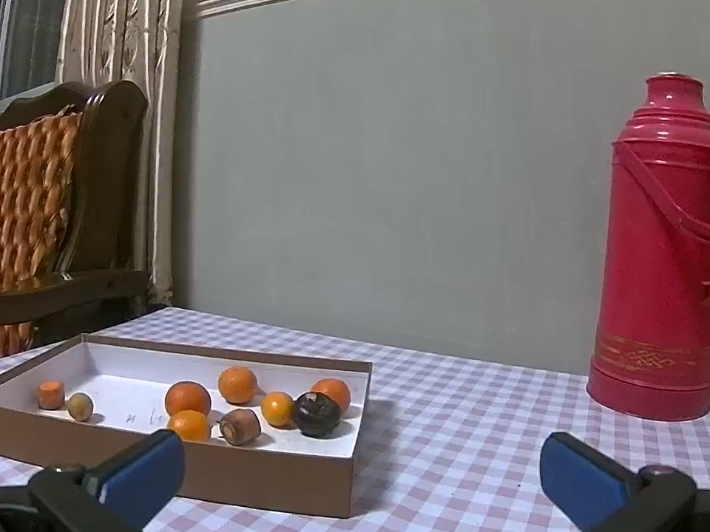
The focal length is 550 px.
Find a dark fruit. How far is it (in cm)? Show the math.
Pixel: (317, 412)
Opposite edges: (299, 397), (331, 429)
Apparent span = √((331 - 299)² + (429 - 397)²) = 45 px
Physical span ≈ 3.9 cm
Distance = focal length × physical span / apparent span = 550 × 3.9 / 45 = 47.7 cm
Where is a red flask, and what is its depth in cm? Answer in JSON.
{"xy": [683, 199], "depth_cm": 47.6}
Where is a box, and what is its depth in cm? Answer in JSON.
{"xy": [296, 473], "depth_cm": 34.4}
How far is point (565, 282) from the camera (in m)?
0.694
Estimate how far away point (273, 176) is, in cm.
86.4
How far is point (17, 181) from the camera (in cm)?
86.8
